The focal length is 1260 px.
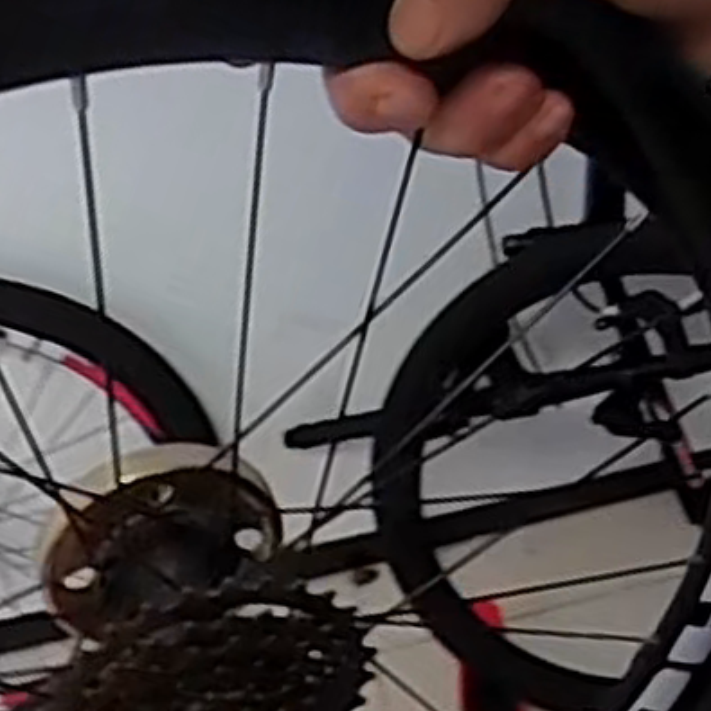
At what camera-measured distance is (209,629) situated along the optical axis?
38.4cm

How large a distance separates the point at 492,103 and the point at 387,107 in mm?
29

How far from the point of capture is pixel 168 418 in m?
1.268

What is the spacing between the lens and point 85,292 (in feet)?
3.942

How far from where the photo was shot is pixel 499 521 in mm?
1538

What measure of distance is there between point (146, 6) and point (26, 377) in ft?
3.150

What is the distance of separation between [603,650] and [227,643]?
1.016 metres

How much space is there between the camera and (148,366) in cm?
124.0

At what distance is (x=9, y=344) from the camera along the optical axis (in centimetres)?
118.9

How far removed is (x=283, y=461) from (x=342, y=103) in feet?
3.531

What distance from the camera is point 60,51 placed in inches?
11.61

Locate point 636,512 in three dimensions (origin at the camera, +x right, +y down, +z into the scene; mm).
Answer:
(337, 188, 1498)

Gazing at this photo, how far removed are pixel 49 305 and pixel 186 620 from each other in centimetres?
84.7

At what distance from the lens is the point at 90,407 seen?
1.240 meters

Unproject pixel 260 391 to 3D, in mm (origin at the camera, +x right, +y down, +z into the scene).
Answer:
(-95, 36, 1286)

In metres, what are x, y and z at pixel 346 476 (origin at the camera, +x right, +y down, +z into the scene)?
(-0.009, 0.134, 1.413)

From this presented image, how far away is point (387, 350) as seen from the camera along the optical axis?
122.6cm
